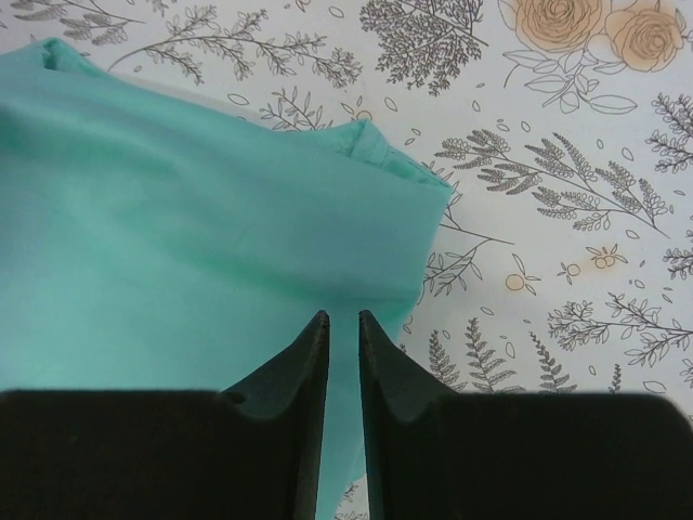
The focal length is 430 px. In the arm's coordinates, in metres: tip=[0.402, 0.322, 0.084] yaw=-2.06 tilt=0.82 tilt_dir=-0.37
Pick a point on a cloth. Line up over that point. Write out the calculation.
Cloth: at (171, 251)
Spot straight below the gripper: (356, 301)
Error right in the picture ≈ -0.088 m
Error up in the picture ≈ 0.022 m
Picture right, in the arm's axes = (cos(yaw), sin(yaw)) = (cos(-2.06), sin(-2.06)) = (-0.470, -0.883)
Picture up, in the arm's axes = (-sin(yaw), cos(yaw)) = (0.883, -0.470)
Move = error right · picture right + error up · picture up = -0.088 · (-0.470, -0.883) + 0.022 · (0.883, -0.470) = (0.061, 0.067) m
New position = tip + move = (0.402, 0.322) + (0.061, 0.067) = (0.463, 0.389) m
Distance to move = √(0.061² + 0.067²) = 0.091 m
Lined up before moving (within 0.02 m)? 0.091 ≥ 0.02, so no
